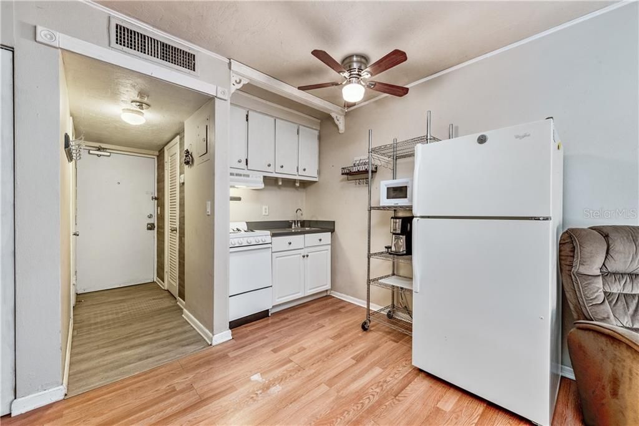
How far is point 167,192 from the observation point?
364cm

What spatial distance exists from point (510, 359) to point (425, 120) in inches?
80.8

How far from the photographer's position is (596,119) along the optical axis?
67.2 inches

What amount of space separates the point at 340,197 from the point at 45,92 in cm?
267

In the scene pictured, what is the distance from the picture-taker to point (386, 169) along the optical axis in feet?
9.37

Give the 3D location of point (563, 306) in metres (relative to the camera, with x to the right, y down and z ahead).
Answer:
(1.76, 0.68, 1.83)

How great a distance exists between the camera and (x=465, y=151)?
1612mm

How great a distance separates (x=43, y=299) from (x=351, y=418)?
6.28ft

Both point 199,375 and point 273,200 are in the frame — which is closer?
point 199,375

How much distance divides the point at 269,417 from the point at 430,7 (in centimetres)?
267

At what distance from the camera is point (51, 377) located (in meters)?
1.51

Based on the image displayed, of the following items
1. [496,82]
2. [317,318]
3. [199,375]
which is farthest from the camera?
[317,318]

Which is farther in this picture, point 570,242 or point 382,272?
point 382,272

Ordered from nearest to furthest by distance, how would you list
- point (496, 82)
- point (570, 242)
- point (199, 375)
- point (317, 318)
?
point (570, 242), point (199, 375), point (496, 82), point (317, 318)

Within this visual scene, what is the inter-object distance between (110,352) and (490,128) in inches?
144

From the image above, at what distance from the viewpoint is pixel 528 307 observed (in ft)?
4.56

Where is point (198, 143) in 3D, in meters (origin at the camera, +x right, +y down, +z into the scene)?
(-1.20, -0.69, 2.51)

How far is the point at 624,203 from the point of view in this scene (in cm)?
161

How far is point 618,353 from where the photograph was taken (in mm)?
1117

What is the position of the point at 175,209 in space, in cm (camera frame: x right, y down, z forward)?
(-186, -4, 329)

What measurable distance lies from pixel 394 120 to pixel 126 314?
367 centimetres

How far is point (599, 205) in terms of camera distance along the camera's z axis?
1697mm

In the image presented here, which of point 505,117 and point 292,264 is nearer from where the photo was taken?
point 505,117
